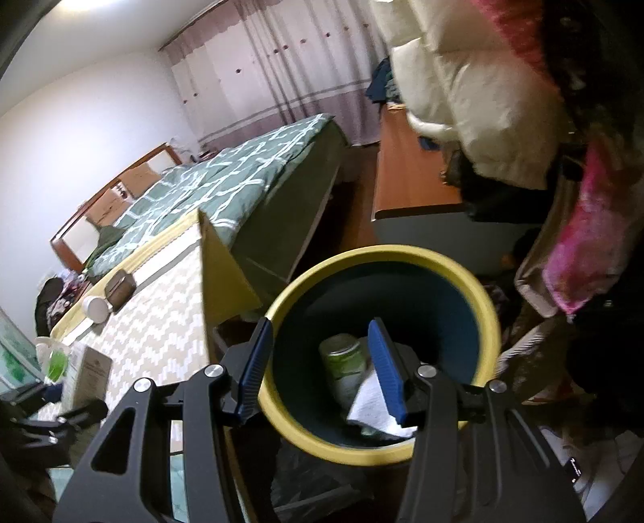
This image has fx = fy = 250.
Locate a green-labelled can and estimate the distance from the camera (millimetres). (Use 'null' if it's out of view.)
<342, 362>, 311 millimeters
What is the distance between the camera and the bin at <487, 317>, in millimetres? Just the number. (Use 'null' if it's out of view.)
178
